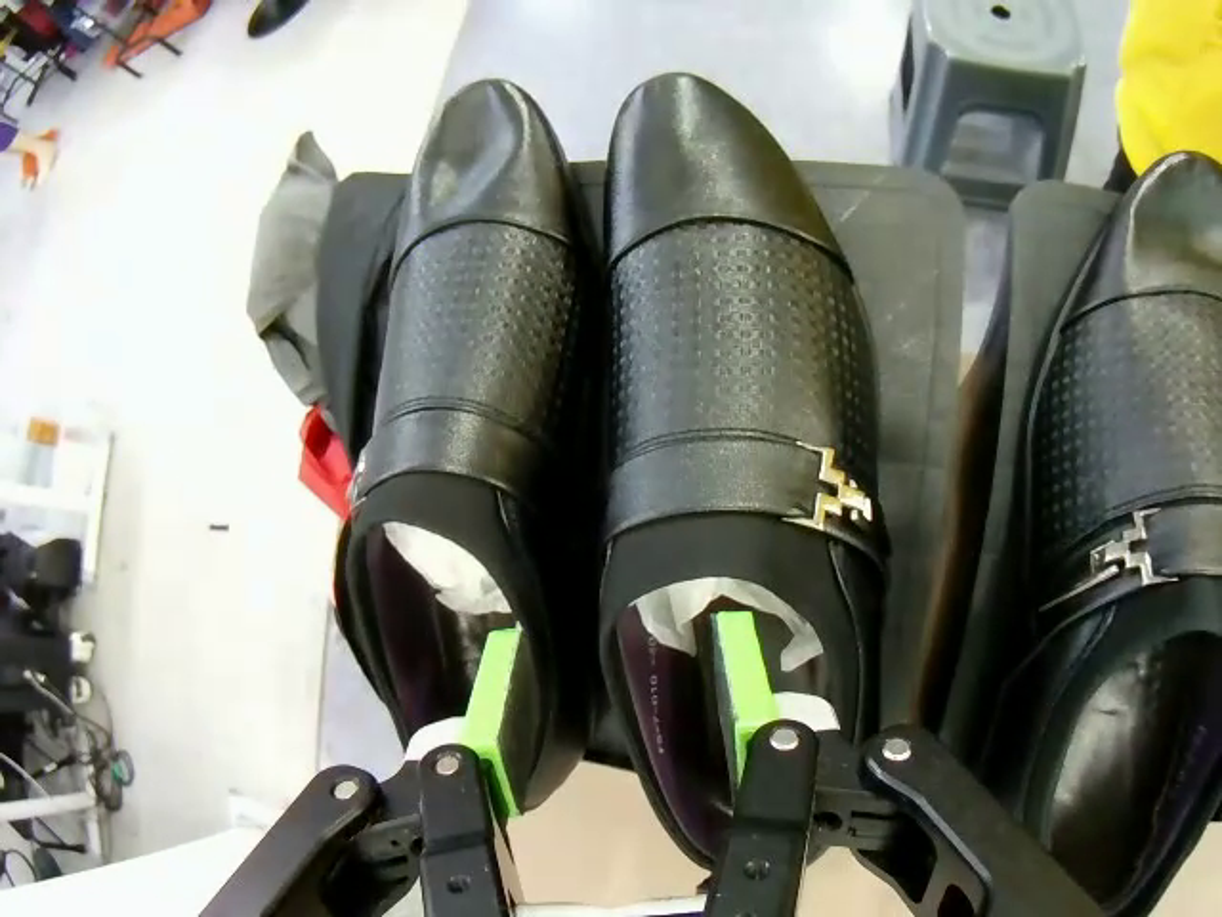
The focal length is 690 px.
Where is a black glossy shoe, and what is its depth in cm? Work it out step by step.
Pixel: (745, 381)
Opposite edges: (614, 467), (875, 471)
Apparent size = √((875 − 614)² + (471 − 467)²) = 261 px
True size ≈ 7.1 cm
Depth = focal length × true size / apparent size = 690 × 7.1 / 261 = 18.8 cm
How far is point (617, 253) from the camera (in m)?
0.213
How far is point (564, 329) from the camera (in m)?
0.223
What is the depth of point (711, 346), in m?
0.180
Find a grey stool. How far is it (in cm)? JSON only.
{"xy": [986, 62], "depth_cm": 78.3}
